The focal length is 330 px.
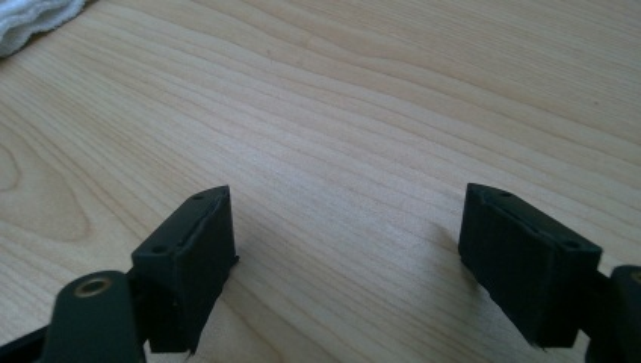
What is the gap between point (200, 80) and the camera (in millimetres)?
143

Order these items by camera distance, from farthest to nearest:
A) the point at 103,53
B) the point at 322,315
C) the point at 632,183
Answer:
1. the point at 103,53
2. the point at 632,183
3. the point at 322,315

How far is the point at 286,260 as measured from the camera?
4.11 inches

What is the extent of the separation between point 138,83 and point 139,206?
0.061 meters

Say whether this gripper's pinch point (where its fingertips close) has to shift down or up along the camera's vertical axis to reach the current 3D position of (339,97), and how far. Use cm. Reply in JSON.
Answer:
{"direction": "up", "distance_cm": 4.2}

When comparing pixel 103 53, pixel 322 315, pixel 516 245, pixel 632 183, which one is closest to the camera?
pixel 516 245

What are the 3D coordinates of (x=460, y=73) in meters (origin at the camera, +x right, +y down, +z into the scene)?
(0.063, -0.048, 0.146)

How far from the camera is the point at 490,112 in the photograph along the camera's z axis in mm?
135

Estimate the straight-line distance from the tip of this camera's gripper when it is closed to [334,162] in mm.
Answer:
17

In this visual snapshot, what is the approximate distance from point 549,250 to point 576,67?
0.132 meters

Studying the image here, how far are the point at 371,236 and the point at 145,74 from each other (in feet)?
0.394

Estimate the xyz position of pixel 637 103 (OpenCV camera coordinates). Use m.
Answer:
(0.133, -0.033, 0.137)

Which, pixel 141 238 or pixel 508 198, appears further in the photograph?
pixel 141 238

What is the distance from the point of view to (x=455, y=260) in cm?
10.5

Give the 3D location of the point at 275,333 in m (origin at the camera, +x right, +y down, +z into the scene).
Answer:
(-0.013, 0.044, 0.094)

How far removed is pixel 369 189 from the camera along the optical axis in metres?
0.117

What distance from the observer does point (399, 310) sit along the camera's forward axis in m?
0.097

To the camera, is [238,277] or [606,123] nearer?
[238,277]

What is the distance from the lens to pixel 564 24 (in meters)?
0.162

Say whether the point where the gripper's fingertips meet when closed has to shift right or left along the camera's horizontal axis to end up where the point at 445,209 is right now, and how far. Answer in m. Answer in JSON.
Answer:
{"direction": "right", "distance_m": 0.035}

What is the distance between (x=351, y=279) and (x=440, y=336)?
0.098 ft

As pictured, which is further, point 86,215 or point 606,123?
point 606,123

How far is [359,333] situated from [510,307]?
0.041 m

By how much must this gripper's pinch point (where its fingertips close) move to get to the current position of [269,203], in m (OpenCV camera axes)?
(-0.026, 0.001, 0.002)

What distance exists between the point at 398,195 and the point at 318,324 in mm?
50

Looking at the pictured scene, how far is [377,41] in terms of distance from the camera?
0.511 feet

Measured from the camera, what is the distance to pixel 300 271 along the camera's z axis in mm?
103
